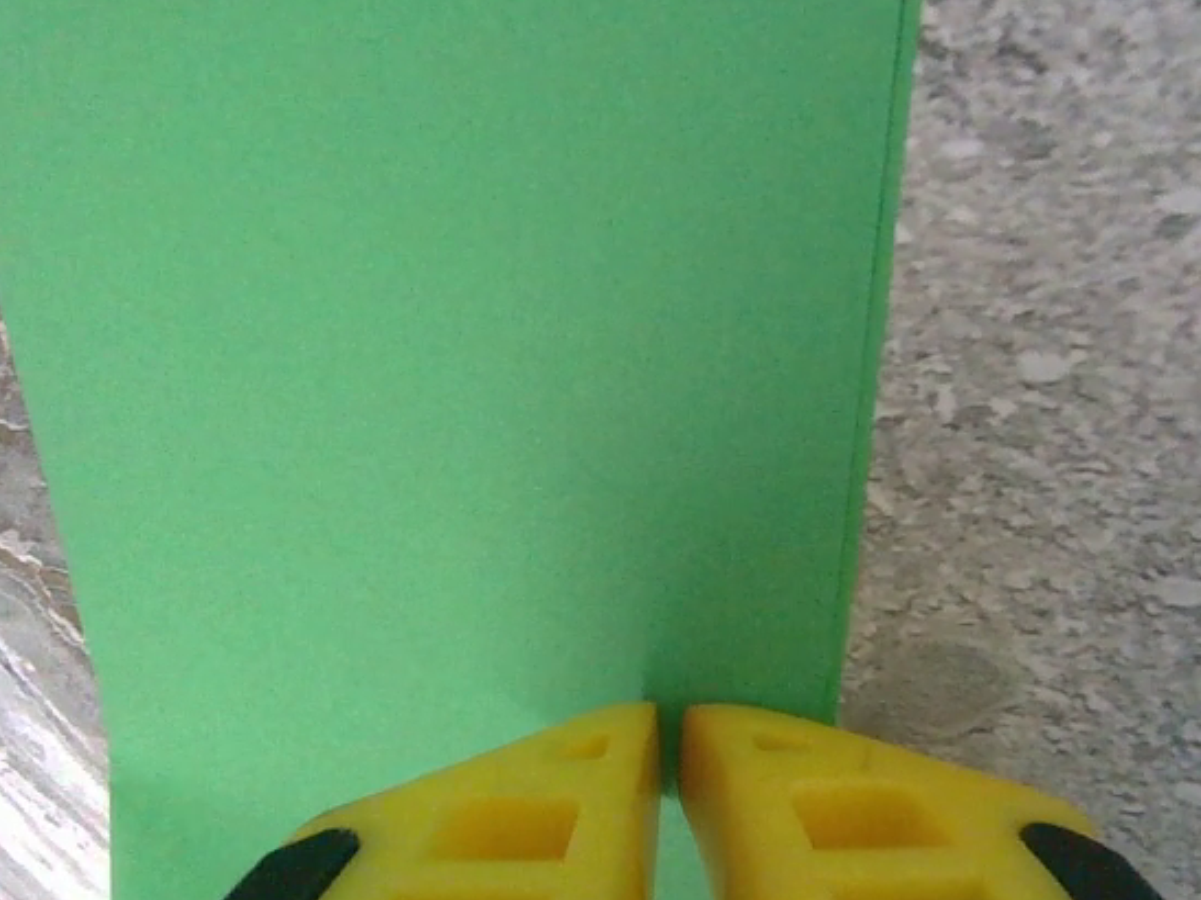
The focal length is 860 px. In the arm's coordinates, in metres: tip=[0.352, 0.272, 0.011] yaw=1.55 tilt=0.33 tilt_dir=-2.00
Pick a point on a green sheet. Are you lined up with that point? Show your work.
Green sheet: pixel (435, 225)
Spot straight below the gripper: (695, 736)
Gap right in the picture ≈ -0.023 m
Gap up in the picture ≈ 0.055 m
Picture right, in the arm's axes = (cos(yaw), sin(yaw)) = (cos(1.55), sin(1.55)) = (0.021, 1.000)
Picture up, in the arm's axes = (-sin(yaw), cos(yaw)) = (-1.000, 0.021)
Move = gap right × picture right + gap up × picture up = -0.023 × (0.021, 1.000) + 0.055 × (-1.000, 0.021) = (-0.055, -0.022) m
New position = tip + move = (0.352, 0.272) + (-0.055, -0.022) = (0.297, 0.250) m
Length of the move = √((-0.055)² + (-0.022)²) = 0.059 m
Lined up (within 0.02 m)? 0.059 ≥ 0.02, so no
